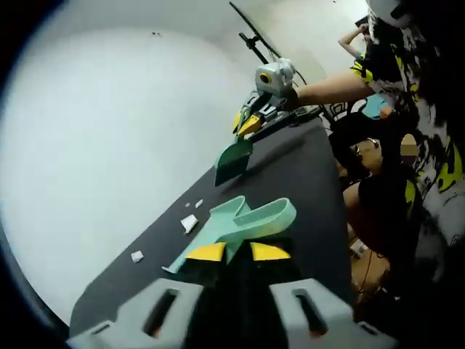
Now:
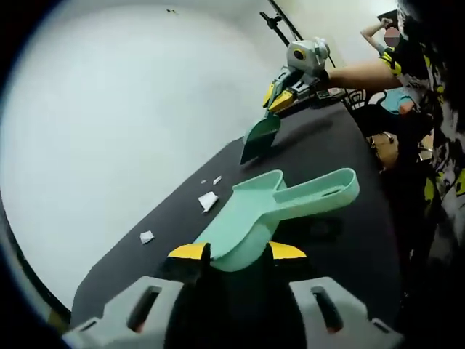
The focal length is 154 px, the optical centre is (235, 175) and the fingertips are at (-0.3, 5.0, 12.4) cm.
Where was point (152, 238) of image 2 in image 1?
[142, 258]
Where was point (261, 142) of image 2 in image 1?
[237, 165]
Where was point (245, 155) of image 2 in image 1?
[219, 179]
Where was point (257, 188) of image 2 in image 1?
[227, 213]
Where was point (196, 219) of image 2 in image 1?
[178, 240]
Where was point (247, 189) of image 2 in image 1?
[221, 212]
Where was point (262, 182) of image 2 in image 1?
[230, 206]
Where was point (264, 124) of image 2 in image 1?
[235, 149]
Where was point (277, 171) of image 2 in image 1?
[241, 197]
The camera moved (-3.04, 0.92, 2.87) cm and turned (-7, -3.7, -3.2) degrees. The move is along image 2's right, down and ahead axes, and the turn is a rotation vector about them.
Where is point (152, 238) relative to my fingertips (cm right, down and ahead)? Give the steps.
Same point in image 1: (142, 258)
Lens distortion: too large to triangulate
Depth ≈ 28.7 cm
Right of the camera ≈ -18.7 cm
Down from the camera ≈ 14.2 cm
Offset = (right, down, depth) - fingertips = (-18.7, 14.2, 28.7) - (-0.3, 5.0, 12.4) = (-18.4, 9.2, 16.3) cm
Between the fingers? no
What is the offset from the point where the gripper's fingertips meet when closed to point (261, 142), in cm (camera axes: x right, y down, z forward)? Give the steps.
Same point in image 1: (237, 165)
Lens distortion: too large to triangulate
Depth ≈ 35.2 cm
Right of the camera ≈ 6.1 cm
Down from the camera ≈ -7.6 cm
Offset = (right, down, depth) - fingertips = (6.1, -7.6, 35.2) - (-0.3, 5.0, 12.4) = (6.4, -12.6, 22.8) cm
Between the fingers? no
